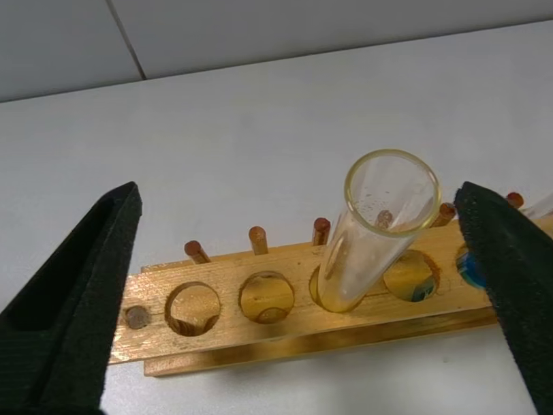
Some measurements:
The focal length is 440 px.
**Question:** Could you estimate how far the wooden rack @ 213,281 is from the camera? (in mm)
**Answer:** 184 mm

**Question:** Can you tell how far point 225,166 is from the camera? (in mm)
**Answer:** 311 mm

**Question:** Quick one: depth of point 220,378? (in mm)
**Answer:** 252 mm

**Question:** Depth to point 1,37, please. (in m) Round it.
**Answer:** 0.29 m

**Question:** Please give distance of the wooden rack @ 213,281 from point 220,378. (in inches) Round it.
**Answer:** 4 in

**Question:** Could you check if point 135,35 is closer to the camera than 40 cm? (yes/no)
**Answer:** yes

